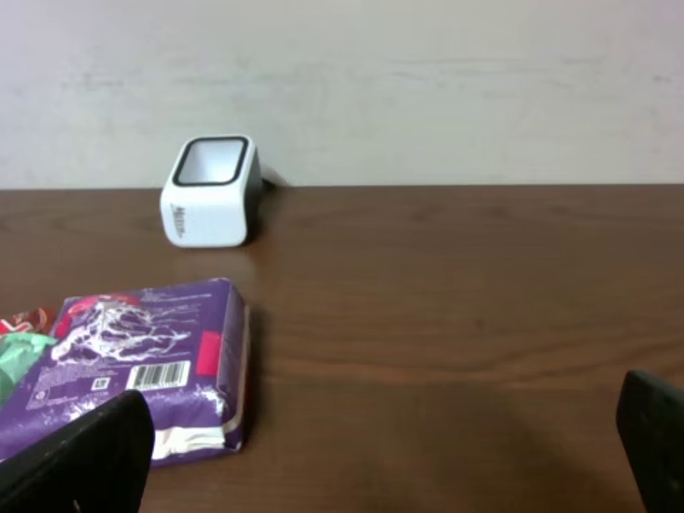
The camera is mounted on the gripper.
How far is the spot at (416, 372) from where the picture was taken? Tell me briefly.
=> Looks like 32.8 cm.
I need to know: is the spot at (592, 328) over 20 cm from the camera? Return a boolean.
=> True
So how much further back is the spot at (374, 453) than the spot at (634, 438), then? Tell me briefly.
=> 19.0 cm behind.
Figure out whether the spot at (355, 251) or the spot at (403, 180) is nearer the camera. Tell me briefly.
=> The spot at (355, 251) is closer to the camera.
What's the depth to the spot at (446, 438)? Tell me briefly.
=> About 27.9 cm from the camera.
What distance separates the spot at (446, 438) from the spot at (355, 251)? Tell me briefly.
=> It's about 23.5 cm.
